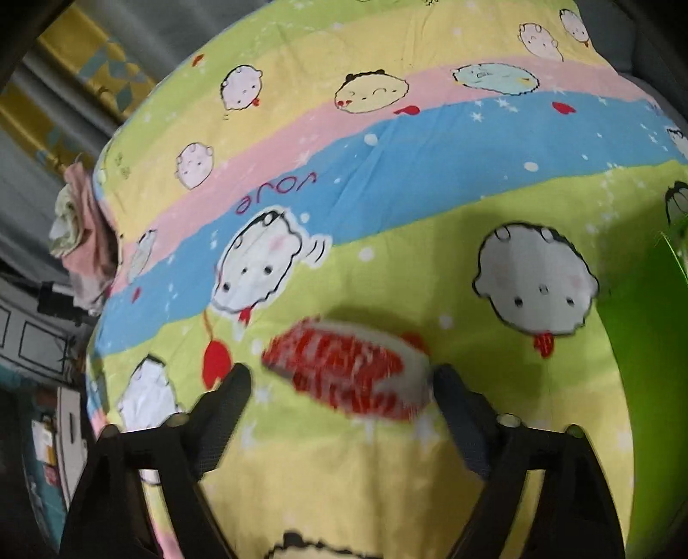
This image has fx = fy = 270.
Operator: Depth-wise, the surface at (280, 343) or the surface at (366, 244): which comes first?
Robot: surface at (280, 343)
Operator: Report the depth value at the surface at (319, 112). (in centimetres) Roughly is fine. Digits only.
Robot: 27
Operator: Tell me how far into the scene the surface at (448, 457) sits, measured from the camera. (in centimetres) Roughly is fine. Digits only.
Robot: 10
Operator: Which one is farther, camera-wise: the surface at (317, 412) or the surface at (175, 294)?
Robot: surface at (175, 294)
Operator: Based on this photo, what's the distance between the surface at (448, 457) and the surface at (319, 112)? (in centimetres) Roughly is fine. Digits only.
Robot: 36
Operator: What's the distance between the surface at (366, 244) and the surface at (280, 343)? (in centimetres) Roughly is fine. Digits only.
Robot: 9
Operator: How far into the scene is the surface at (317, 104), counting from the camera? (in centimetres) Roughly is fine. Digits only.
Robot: 28
